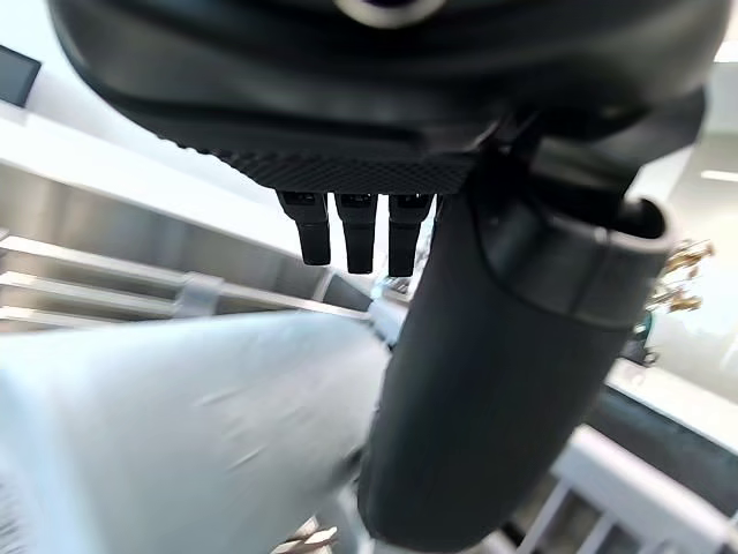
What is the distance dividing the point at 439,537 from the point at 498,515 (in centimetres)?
1.4

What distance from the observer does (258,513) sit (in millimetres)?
89

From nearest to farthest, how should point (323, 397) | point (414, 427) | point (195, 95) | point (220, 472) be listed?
point (195, 95) → point (414, 427) → point (220, 472) → point (323, 397)

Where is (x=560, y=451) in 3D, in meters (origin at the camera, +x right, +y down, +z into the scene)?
(0.032, 0.029, 0.063)

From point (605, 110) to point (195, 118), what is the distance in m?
0.052

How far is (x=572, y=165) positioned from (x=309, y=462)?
0.096 meters

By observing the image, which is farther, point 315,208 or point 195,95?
point 315,208

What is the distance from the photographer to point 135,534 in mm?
72

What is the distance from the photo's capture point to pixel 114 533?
70 mm

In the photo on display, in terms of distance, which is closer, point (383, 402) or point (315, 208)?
point (383, 402)

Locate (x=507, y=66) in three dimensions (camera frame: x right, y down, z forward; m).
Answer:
(0.014, -0.025, 0.038)

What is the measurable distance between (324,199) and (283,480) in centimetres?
8.8

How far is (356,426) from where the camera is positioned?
4.40 inches

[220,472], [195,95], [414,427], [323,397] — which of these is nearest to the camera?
[195,95]

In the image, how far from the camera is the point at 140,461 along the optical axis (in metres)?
0.077

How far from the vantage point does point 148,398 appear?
88 mm

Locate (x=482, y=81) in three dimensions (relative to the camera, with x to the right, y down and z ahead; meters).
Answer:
(0.011, -0.025, 0.040)

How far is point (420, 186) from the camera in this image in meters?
0.070

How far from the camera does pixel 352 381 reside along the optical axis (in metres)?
0.119

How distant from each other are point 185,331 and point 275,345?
0.028m

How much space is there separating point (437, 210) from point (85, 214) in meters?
0.298

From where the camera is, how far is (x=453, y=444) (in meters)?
0.061

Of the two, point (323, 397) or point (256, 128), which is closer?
point (256, 128)
